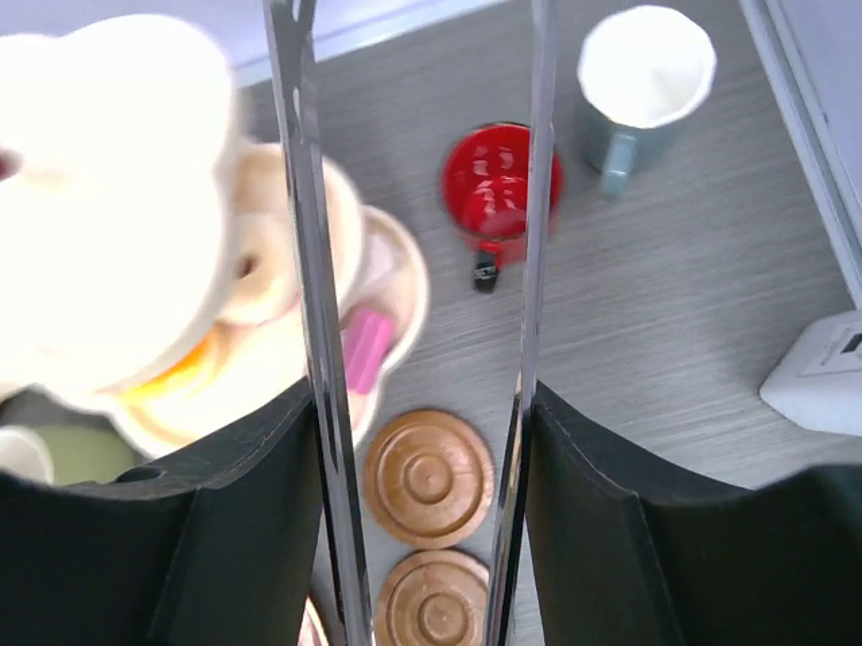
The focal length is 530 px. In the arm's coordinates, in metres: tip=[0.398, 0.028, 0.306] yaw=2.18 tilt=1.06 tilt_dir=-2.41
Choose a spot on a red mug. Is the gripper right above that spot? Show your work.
Red mug: pixel (486, 168)
Going straight down, the gripper lands at: (502, 406)
Offset right in the picture ~ -0.008 m
Offset up in the picture ~ 0.192 m
Picture right, in the arm's axes = (cos(yaw), sin(yaw)) = (cos(2.18), sin(2.18)) = (-0.572, 0.820)
Picture up, in the arm's axes = (-sin(yaw), cos(yaw)) = (-0.820, -0.572)
Move = offset right * picture right + offset up * picture up = -0.008 * (-0.572, 0.820) + 0.192 * (-0.820, -0.572) = (-0.153, -0.116) m
Target = tip + move = (0.398, 0.028) + (-0.153, -0.116) = (0.245, -0.088) m
Distance to move = sqrt((-0.153)**2 + (-0.116)**2) = 0.192 m
Lined up (within 0.02 m)? 0.192 >= 0.02, so no
